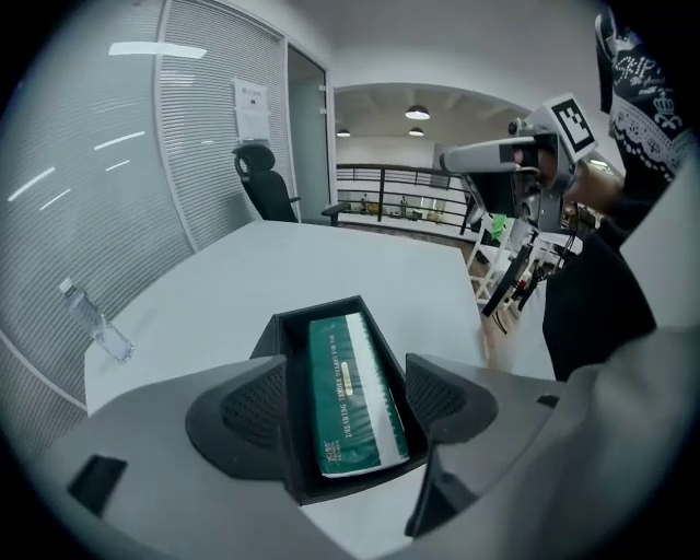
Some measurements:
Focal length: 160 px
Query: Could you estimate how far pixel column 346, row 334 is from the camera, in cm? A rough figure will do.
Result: Roughly 18 centimetres from the viewpoint.
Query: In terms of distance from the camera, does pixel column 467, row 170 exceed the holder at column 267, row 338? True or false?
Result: false
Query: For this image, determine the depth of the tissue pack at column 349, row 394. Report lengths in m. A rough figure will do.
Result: It's about 0.13 metres away.
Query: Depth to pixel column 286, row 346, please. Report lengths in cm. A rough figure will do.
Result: Its depth is about 19 centimetres.
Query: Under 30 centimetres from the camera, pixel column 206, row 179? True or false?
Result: false
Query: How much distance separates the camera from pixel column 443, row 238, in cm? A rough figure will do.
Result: It's roughly 225 centimetres from the lens.
